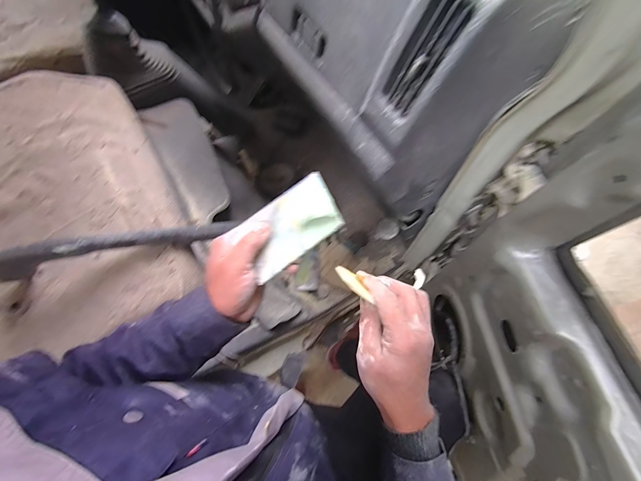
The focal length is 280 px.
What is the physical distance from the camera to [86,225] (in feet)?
1.630

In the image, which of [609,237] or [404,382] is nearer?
[404,382]

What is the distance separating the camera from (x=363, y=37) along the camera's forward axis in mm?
348

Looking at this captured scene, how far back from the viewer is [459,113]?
345 mm

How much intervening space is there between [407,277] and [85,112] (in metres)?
0.973

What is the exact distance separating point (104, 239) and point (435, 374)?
25.56 inches

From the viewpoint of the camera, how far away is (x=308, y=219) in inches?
13.93

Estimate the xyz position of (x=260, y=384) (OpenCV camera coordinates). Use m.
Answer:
(-0.088, 0.210, 0.418)

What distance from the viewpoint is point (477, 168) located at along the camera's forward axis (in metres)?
0.462

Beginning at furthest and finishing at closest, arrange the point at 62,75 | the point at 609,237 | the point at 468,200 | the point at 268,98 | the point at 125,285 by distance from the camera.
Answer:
1. the point at 609,237
2. the point at 268,98
3. the point at 62,75
4. the point at 468,200
5. the point at 125,285

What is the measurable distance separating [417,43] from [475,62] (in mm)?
61

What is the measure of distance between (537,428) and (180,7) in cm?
138.9

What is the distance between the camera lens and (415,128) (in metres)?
0.325

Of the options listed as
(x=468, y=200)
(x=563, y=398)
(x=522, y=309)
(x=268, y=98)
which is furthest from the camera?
(x=268, y=98)

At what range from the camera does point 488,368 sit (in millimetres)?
464

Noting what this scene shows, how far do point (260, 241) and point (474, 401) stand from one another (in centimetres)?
48.7

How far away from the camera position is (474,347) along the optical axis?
50.4cm

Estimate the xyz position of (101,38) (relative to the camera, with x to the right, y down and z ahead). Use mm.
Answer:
(-497, -458, 646)

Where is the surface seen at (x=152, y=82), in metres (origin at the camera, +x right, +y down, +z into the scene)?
(-0.435, -0.409, 0.738)

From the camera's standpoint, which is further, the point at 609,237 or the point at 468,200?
the point at 609,237

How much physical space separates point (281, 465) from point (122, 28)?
35.74 inches

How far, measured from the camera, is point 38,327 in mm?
448

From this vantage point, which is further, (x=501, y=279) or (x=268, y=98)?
(x=268, y=98)
